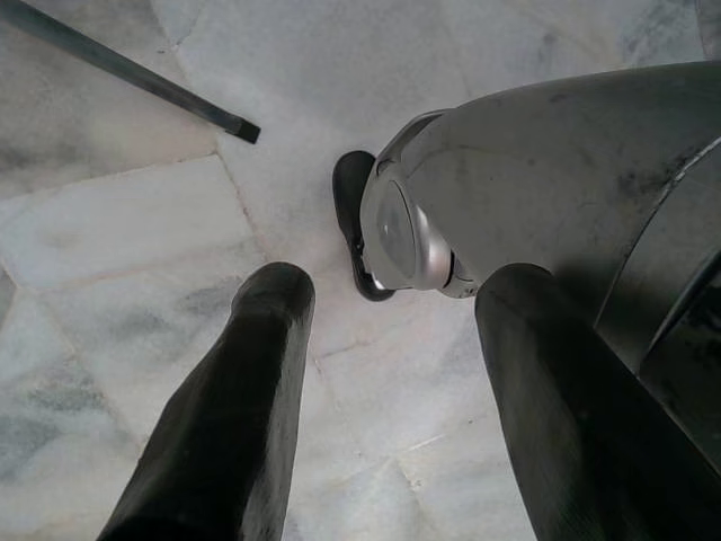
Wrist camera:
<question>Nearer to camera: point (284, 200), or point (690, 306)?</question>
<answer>point (690, 306)</answer>
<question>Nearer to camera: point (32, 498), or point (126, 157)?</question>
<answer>point (126, 157)</answer>
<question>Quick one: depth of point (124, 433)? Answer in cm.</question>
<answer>58.9</answer>
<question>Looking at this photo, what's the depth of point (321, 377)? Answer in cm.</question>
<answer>60.2</answer>
